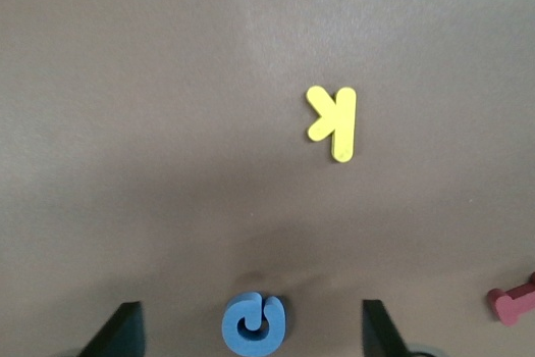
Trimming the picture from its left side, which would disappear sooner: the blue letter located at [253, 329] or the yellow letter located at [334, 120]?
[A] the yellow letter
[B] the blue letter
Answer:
[B] the blue letter
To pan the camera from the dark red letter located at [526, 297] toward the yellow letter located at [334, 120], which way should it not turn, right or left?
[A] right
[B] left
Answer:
[A] right
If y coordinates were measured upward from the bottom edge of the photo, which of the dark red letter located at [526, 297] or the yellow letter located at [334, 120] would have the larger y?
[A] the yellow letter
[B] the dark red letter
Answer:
[A] the yellow letter
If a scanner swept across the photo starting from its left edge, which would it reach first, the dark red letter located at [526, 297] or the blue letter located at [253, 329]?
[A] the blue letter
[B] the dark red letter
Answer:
[A] the blue letter
